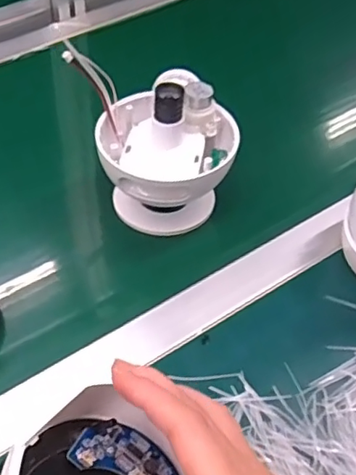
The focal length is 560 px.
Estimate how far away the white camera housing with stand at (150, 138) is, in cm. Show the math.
Endpoints: (69, 41), (135, 230)
Physical span ≈ 17.2 cm
Apparent span = √((135 - 69)² + (230 - 41)²) = 200 px
Depth = focal length · physical span / apparent span = 560 · 17.2 / 200 = 48.2 cm
